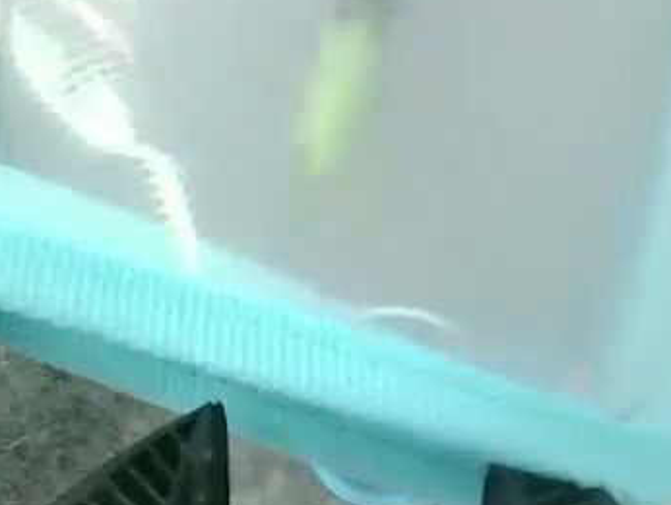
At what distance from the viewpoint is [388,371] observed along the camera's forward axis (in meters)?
0.102

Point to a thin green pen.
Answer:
(338, 96)

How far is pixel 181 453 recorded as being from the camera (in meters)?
0.109

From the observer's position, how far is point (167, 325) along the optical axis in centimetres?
10.6

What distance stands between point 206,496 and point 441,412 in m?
0.031

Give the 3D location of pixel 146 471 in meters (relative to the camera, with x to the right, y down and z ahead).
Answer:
(-0.023, 0.027, 0.106)

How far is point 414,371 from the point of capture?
10.3cm

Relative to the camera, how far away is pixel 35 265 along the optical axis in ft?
0.358

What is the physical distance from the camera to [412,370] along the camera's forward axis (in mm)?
103

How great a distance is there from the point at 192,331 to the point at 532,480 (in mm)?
45

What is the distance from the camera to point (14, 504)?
0.735 feet

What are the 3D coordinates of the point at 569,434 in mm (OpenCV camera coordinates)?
(28, 22, 106)

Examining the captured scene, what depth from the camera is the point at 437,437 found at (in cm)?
10.4

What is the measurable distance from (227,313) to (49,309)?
0.079 feet
